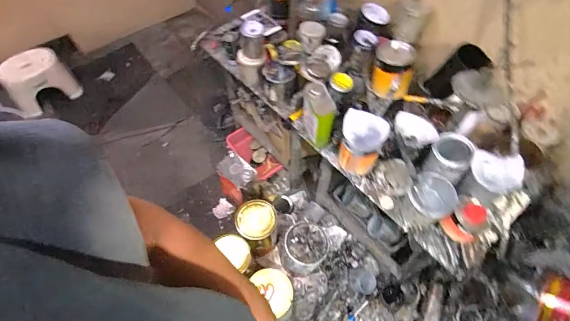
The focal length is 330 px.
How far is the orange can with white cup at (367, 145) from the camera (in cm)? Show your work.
Edges: (369, 112), (352, 174)
Physical span ≈ 18.2 cm
Apparent span = √((369 − 352)² + (174 − 112)²) = 64 px
Depth = focal length × physical span ÷ apparent span = 330 × 18.2 ÷ 64 = 93.8 cm
